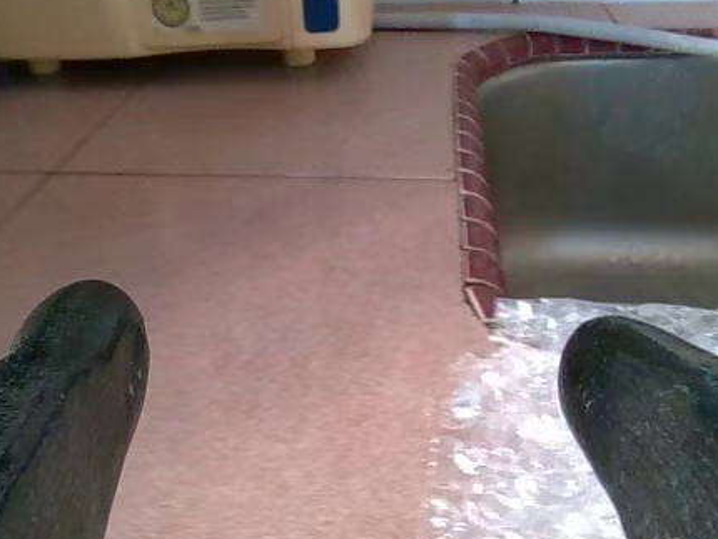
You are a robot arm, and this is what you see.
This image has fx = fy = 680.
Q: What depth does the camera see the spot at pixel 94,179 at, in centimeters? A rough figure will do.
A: 29
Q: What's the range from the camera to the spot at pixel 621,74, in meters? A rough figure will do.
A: 0.43
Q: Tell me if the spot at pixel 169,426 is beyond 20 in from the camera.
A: no
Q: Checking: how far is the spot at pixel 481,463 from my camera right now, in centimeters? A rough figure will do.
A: 13
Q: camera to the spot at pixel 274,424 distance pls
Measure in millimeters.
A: 176
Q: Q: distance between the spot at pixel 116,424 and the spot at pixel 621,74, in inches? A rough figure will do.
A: 16
